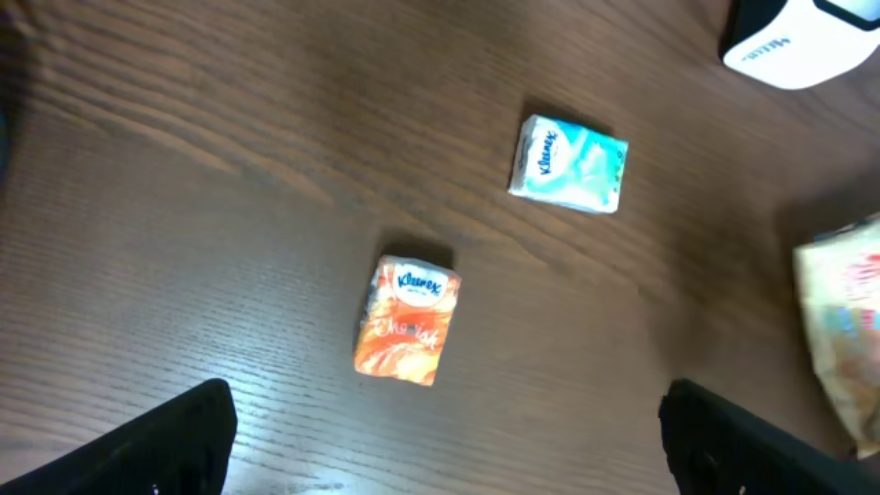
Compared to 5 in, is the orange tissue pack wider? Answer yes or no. no
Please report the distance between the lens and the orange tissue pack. Close to 11.1 in.
